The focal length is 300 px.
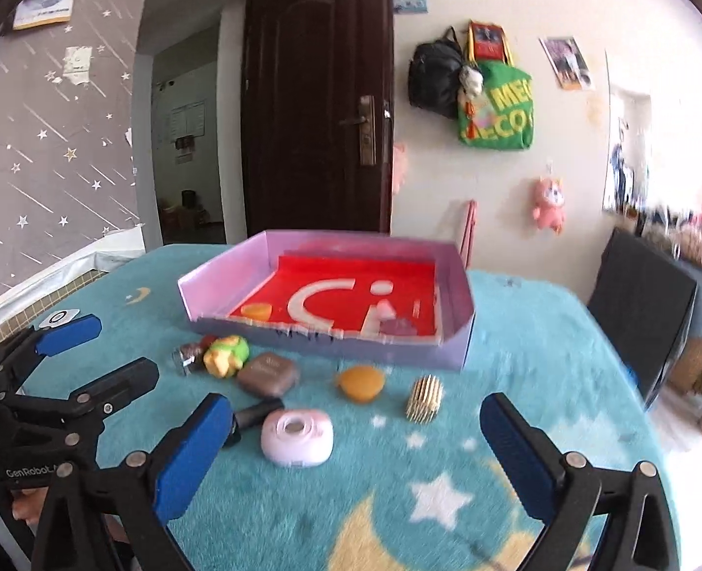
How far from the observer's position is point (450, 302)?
0.391 m

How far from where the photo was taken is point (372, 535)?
131 millimetres

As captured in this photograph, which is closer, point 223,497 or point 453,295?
point 223,497

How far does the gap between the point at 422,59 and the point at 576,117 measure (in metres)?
0.755

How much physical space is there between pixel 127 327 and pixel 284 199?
1.065m

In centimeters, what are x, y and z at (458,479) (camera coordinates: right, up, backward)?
(7.3, -12.9, -16.3)

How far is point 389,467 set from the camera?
0.178 m

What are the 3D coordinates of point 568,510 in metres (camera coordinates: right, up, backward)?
(0.048, -0.048, -0.039)

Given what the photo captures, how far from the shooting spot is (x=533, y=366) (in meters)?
0.266

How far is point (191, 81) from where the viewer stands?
322.7 centimetres

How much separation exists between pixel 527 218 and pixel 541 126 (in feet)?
1.450

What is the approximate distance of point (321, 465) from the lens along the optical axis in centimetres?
18.0

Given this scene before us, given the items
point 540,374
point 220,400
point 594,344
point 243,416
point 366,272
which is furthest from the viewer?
point 366,272

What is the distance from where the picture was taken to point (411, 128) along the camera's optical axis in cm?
117.6

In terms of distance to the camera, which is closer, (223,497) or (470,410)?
(223,497)

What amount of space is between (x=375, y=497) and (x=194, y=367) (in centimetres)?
20.6

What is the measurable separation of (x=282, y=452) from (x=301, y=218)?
47.32 inches

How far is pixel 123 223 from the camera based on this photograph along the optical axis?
0.676 m

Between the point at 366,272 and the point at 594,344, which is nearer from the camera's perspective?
the point at 594,344

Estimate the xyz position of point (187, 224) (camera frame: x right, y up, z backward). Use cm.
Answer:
(-233.1, 91.1, -382.4)

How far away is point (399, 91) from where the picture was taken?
1.107 metres

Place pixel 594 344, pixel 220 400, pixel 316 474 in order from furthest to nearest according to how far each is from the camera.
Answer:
pixel 594 344 > pixel 316 474 > pixel 220 400

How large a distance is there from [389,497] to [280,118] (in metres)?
1.359
